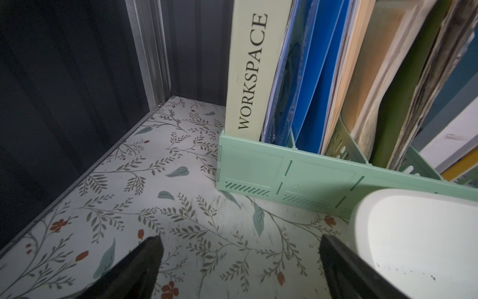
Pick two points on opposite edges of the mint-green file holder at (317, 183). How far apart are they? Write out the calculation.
Real span ≈ 9.7 cm
Edge pixels: (338, 216), (354, 141)
Span in the image = √((354 - 338)² + (216 - 141)²) = 77 px
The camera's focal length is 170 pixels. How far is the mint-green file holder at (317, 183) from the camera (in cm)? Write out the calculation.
Distance = focal length · real span / span in the image = 170 · 9.7 / 77 = 21.4 cm
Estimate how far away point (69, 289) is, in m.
0.146
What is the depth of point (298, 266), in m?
0.182
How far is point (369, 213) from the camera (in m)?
0.132
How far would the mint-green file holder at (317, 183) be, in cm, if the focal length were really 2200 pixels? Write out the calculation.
Distance = focal length · real span / span in the image = 2200 · 9.7 / 77 = 277.1 cm
